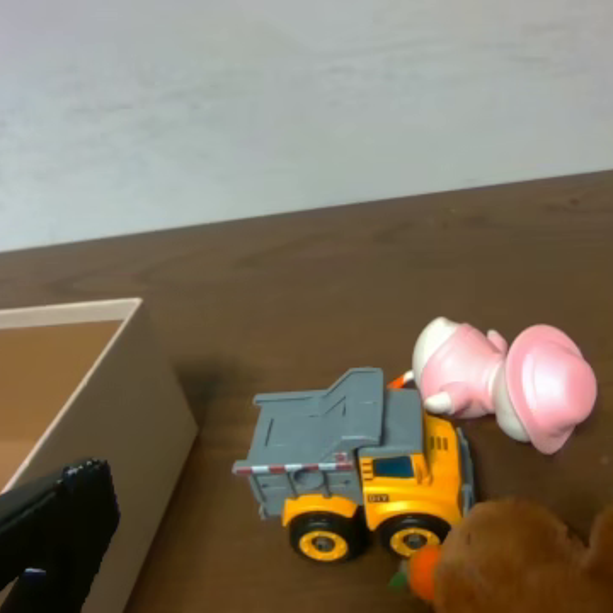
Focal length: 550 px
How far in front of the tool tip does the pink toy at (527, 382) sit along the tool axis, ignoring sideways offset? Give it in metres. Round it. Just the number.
0.16

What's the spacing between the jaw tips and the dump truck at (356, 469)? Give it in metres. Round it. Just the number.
0.14

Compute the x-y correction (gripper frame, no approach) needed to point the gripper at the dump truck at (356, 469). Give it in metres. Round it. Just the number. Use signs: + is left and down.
(0.01, 0.09)

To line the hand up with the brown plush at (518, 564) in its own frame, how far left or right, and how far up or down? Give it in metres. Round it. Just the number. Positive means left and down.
(-0.05, 0.08)

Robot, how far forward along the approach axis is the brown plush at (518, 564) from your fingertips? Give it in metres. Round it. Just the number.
0.06

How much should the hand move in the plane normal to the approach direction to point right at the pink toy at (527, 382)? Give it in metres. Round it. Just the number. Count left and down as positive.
(-0.08, 0.08)

